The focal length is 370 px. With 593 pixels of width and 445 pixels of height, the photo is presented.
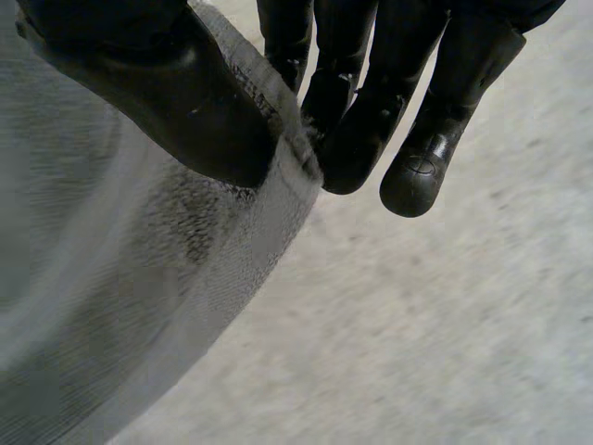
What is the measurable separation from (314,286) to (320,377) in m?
0.135

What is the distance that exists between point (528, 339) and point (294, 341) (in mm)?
372

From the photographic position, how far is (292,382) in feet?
1.759

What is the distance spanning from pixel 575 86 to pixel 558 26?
11.2 cm

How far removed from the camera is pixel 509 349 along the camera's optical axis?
56.8 centimetres

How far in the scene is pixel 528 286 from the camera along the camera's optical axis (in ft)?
1.914

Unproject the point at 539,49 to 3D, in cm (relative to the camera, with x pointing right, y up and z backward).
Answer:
(43.2, 29.8, -63.4)

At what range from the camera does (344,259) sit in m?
0.569

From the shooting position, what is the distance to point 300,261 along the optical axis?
0.565 metres

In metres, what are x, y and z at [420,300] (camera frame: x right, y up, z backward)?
(0.198, -0.127, -0.569)

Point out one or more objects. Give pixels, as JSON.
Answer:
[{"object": "towel", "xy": [112, 279]}]

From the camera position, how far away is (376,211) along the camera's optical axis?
0.584 metres

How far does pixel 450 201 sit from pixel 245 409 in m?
0.451

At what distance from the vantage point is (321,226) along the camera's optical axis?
22.59 inches

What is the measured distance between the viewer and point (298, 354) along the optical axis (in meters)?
0.543
